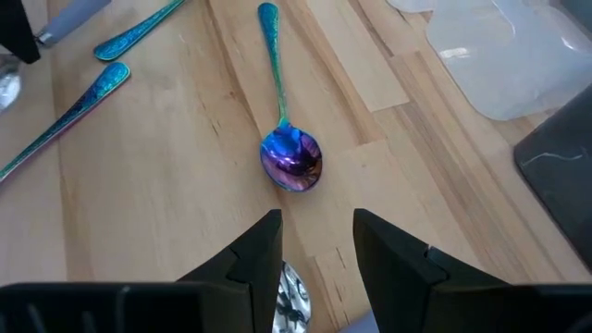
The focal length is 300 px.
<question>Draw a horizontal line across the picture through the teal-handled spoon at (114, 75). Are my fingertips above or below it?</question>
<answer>Below.</answer>
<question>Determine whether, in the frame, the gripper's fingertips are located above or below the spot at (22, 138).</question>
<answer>Below.</answer>
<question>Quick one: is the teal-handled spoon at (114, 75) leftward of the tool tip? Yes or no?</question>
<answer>Yes.</answer>
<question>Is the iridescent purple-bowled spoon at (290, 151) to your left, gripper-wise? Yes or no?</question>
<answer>Yes.</answer>
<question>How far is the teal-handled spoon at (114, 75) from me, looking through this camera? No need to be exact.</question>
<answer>About 236 millimeters.</answer>
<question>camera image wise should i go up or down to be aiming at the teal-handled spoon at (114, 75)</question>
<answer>Up.</answer>
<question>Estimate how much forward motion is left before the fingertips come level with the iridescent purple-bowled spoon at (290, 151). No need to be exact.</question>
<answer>About 94 millimeters.</answer>
